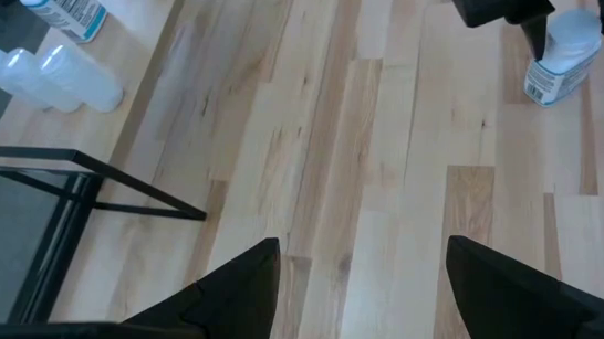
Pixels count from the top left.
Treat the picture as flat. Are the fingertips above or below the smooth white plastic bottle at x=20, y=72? below
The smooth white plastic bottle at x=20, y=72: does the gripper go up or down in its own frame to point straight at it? up
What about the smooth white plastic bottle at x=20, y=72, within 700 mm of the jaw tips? yes
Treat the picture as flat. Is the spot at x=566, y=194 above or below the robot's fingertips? above
